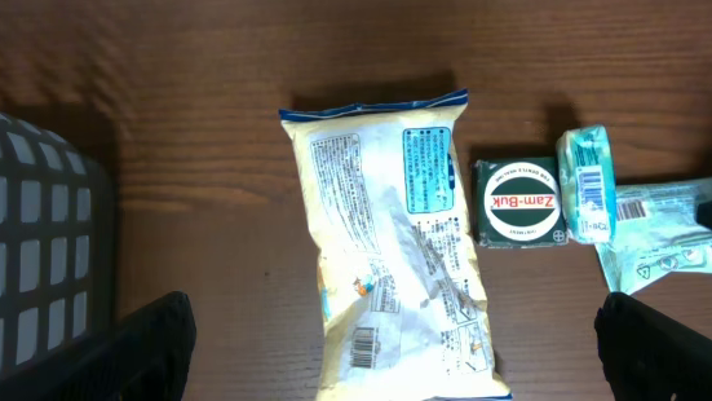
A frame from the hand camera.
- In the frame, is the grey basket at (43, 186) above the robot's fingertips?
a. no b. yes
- b. yes
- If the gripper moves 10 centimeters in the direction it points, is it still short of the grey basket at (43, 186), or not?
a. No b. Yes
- b. Yes
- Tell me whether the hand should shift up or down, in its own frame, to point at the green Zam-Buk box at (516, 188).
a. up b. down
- b. down
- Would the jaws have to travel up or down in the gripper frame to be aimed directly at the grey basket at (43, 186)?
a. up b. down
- b. down
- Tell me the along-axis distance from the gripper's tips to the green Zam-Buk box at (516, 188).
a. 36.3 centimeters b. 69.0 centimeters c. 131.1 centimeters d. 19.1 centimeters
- d. 19.1 centimeters
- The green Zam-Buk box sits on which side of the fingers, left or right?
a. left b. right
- b. right
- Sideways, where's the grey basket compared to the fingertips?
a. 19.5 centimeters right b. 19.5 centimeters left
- b. 19.5 centimeters left
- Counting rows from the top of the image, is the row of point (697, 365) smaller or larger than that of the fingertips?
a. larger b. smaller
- a. larger
